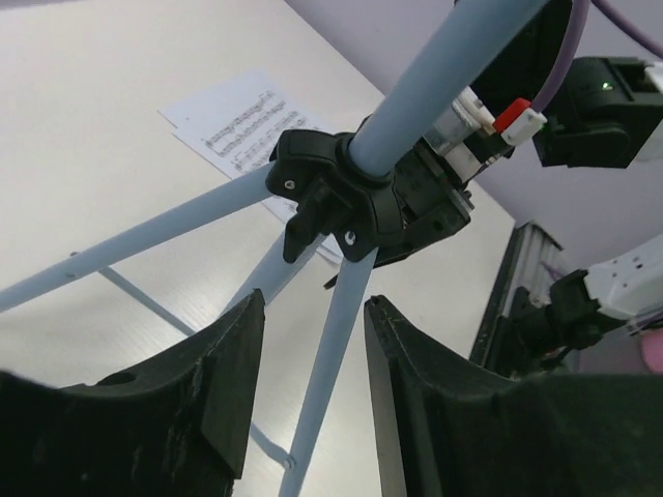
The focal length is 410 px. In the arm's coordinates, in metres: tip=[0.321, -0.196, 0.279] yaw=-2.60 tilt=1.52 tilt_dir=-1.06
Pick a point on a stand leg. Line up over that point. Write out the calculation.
Stand leg: pixel (247, 191)
Spot straight below the gripper: (177, 440)
Error right in the picture ≈ -0.030 m, after correcting for the viewing angle (in raw pixels, the point is right of the landing spot)
Error up in the picture ≈ 0.054 m
Picture right, in the arm's axes = (cos(yaw), sin(yaw)) = (cos(-2.60), sin(-2.60)) = (-0.857, -0.516)
Picture up, in the arm's axes = (-sin(yaw), cos(yaw)) = (0.516, -0.857)
Move = error right × picture right + error up × picture up = -0.030 × (-0.857, -0.516) + 0.054 × (0.516, -0.857) = (0.054, -0.031) m
New position = tip + move = (0.321, -0.196) + (0.054, -0.031) = (0.375, -0.227) m
Distance to move = √(0.054² + (-0.031)²) = 0.062 m
Lined up before the move (within 0.02 m)? 0.062 ≥ 0.02, so no
